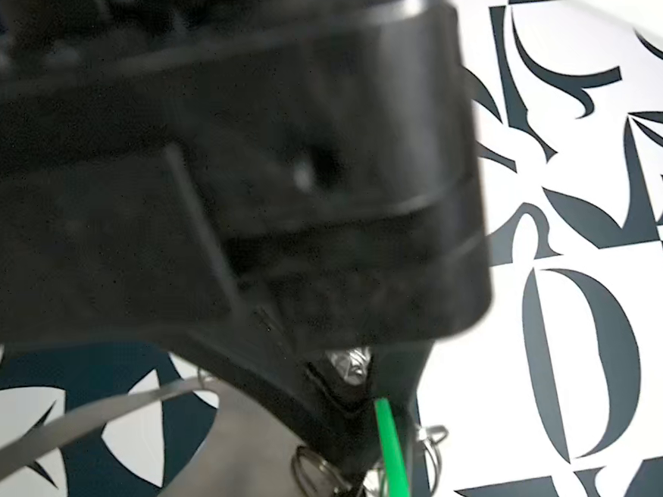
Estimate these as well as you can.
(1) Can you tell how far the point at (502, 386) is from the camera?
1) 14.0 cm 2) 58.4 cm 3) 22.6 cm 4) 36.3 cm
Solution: 2
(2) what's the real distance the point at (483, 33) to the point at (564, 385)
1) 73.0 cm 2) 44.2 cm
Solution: 2
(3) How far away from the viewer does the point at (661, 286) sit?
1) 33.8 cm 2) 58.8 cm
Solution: 2
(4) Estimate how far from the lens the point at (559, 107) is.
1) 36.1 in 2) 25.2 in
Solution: 2
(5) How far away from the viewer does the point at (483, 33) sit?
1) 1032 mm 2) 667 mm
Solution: 2
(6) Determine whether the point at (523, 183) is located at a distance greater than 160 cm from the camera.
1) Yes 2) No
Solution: 2
